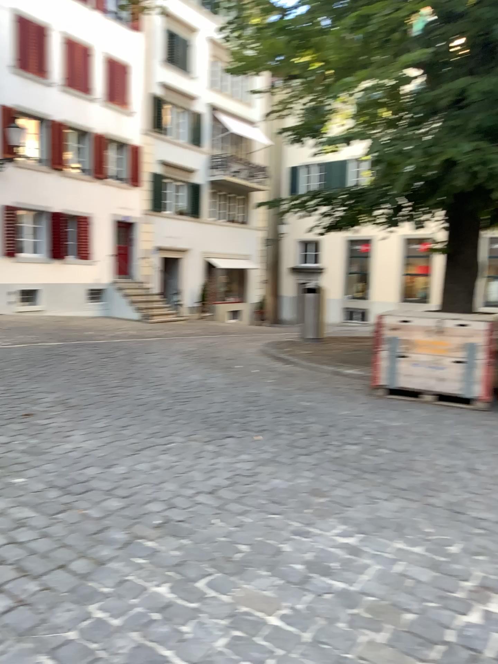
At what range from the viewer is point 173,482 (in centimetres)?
330

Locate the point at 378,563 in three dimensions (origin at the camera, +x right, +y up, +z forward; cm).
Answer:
(59, -107, 248)

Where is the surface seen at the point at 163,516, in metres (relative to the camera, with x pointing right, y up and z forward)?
(-0.43, -0.98, 2.83)

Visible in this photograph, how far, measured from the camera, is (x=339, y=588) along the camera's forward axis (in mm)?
2254

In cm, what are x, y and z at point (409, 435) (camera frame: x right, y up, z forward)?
(135, -93, 460)

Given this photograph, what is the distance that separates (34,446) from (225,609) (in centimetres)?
227

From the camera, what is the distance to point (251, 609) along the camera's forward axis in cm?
209

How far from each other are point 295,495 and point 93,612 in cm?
146

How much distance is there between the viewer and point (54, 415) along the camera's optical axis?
462 centimetres

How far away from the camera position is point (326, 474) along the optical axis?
358cm

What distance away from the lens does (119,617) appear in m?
1.99

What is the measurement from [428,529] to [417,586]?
0.60m

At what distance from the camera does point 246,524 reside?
2.79 meters

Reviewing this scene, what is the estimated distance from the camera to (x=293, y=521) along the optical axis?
285 cm

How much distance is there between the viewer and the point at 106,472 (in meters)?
3.41
